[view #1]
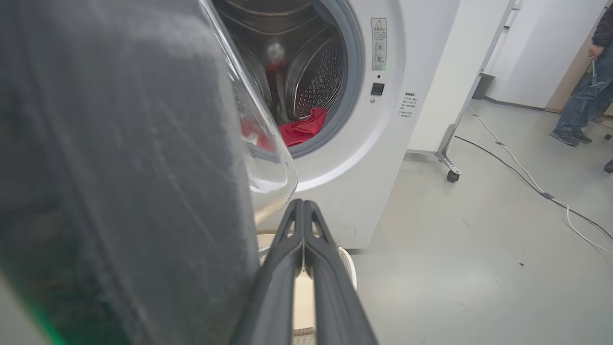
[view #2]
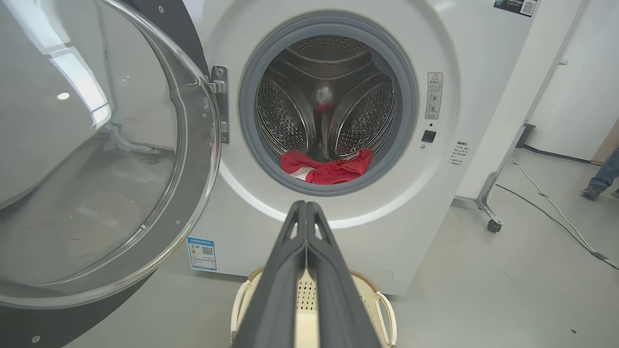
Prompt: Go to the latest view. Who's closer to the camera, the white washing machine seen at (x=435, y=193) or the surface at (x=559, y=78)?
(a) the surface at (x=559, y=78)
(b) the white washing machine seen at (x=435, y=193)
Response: (b) the white washing machine seen at (x=435, y=193)

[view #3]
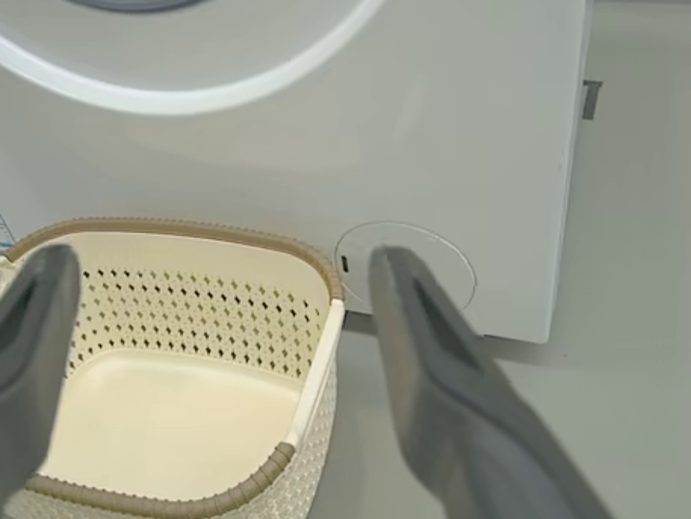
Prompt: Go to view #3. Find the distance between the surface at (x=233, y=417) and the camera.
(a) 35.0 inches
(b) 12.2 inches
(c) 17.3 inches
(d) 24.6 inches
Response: (d) 24.6 inches

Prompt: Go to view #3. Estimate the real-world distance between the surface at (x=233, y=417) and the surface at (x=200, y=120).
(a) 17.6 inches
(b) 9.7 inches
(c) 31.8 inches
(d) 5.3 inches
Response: (b) 9.7 inches

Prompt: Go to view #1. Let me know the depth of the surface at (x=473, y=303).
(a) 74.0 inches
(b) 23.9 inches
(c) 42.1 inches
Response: (b) 23.9 inches

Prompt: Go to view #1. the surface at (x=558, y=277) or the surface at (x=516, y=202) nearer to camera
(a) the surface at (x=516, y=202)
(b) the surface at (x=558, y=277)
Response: (b) the surface at (x=558, y=277)

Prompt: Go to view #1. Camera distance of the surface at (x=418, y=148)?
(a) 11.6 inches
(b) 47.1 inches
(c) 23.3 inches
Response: (b) 47.1 inches

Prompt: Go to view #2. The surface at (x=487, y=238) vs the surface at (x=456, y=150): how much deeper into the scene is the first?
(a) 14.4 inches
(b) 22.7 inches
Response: (b) 22.7 inches

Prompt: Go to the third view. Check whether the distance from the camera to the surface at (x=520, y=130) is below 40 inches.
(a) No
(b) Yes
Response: (b) Yes

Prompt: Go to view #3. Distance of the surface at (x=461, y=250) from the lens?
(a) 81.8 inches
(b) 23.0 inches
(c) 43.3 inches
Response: (b) 23.0 inches

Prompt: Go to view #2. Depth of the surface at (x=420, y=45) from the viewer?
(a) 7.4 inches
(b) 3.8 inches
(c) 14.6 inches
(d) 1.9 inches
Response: (c) 14.6 inches

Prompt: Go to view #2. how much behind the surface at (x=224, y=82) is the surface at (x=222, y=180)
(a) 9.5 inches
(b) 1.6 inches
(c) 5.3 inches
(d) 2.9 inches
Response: (d) 2.9 inches

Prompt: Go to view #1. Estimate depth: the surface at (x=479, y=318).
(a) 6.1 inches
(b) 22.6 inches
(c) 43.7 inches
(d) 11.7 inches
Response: (b) 22.6 inches

